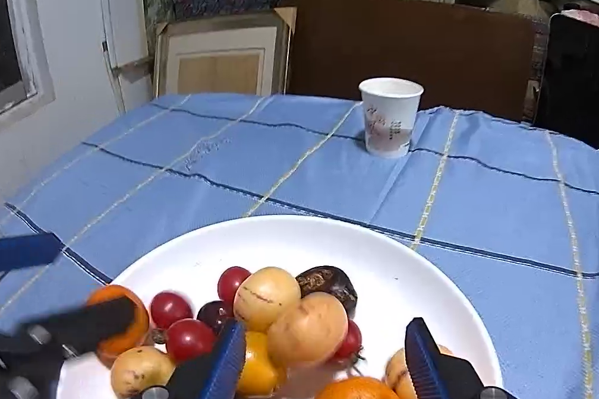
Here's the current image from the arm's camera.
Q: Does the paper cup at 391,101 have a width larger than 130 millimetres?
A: no
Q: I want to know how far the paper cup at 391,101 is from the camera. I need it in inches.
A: About 14.8 inches.
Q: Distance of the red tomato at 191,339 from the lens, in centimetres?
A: I'd estimate 17.9 centimetres.
